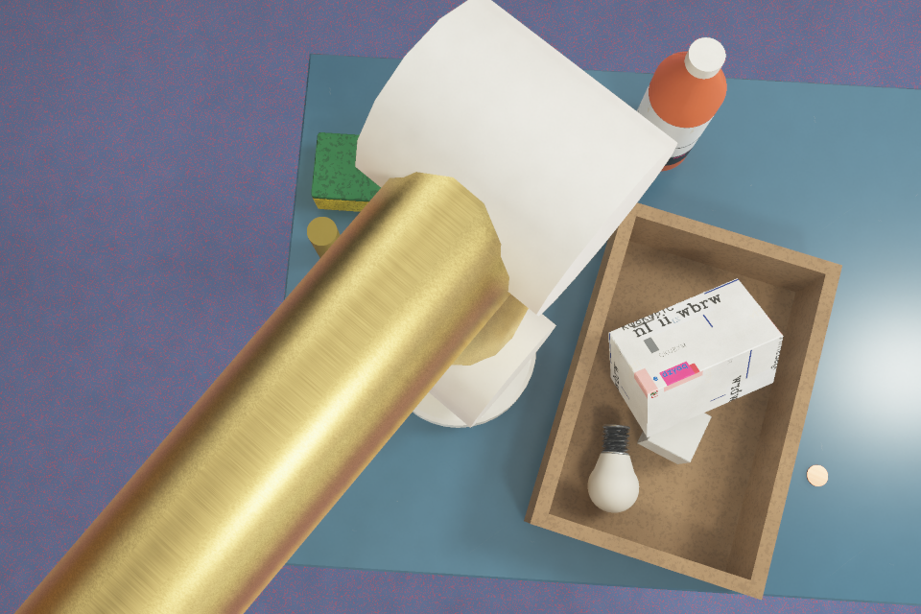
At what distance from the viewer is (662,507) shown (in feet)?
2.691

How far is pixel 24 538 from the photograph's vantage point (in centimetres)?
172.1

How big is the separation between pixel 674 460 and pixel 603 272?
7.21 inches

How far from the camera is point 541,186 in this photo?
1.304 ft

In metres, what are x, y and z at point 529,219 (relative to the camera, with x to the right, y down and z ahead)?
(0.031, -0.040, 0.401)

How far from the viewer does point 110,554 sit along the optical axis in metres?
0.397

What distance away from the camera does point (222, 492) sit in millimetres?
395

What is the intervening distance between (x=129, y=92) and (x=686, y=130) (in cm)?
147.8

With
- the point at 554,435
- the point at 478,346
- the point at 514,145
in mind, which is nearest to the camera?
the point at 514,145

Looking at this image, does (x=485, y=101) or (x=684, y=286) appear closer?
(x=485, y=101)

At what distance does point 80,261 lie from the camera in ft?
6.023

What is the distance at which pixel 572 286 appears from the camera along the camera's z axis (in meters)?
0.866

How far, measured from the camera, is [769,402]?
0.835 m

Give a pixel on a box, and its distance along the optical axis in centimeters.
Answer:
(694, 356), 72.9 centimeters

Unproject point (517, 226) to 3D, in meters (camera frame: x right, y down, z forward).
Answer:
(0.026, -0.036, 0.405)

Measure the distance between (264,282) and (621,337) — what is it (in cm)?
120.6

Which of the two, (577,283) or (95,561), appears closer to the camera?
(95,561)

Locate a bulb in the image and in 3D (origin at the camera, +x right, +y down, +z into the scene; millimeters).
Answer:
(614, 473), at (136, 147, 785)

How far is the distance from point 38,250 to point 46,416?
0.345 m
